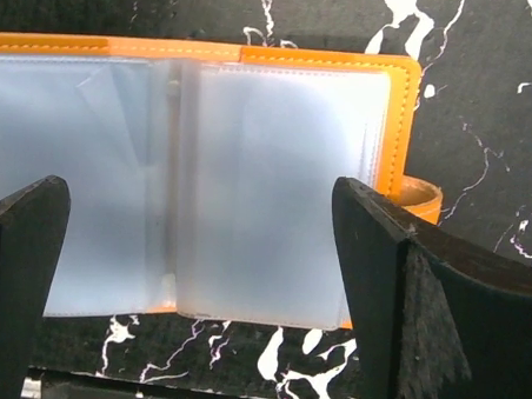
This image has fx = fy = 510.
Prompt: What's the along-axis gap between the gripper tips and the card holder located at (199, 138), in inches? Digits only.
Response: 0.9

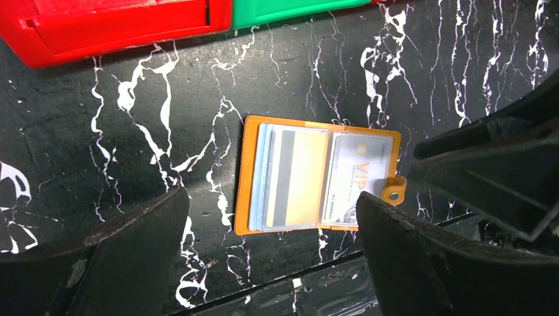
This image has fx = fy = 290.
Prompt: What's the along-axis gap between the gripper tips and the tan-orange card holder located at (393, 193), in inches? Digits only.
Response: 2.8

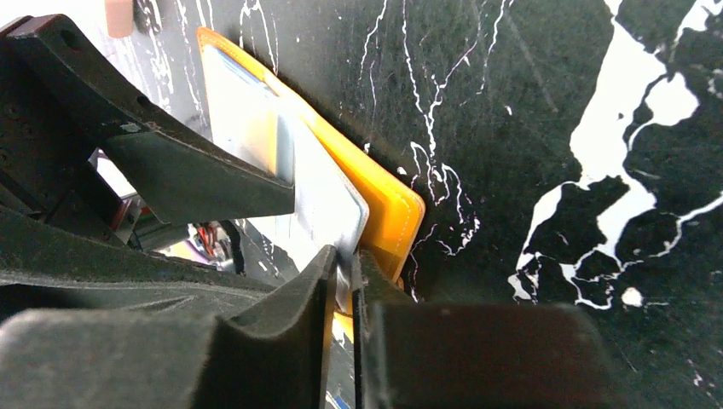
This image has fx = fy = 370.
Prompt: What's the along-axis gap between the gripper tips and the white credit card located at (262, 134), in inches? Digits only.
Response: 2.3

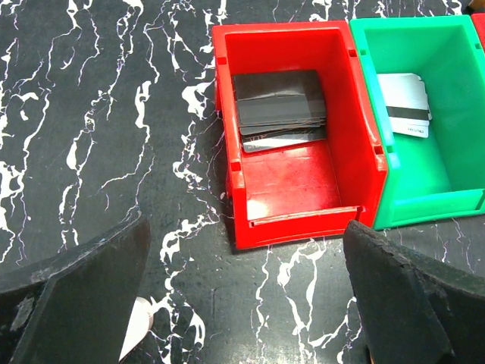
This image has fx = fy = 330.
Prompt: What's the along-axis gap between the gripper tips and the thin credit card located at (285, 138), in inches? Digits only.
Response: 6.3

